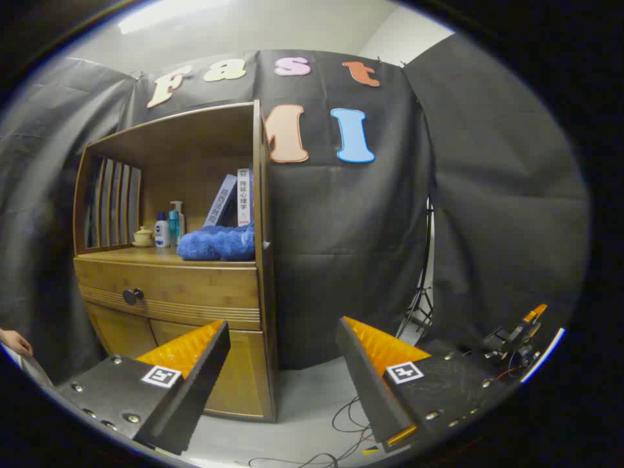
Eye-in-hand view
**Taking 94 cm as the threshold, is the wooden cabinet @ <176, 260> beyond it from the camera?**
no

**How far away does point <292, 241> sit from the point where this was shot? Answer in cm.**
79.8 cm.

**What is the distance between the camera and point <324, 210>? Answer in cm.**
81.4 cm or so.

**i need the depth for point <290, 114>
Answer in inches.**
30.1 in.

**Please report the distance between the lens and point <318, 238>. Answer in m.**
It's roughly 0.811 m from the lens.

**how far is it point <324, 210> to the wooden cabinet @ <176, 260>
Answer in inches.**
That's roughly 22.4 in.

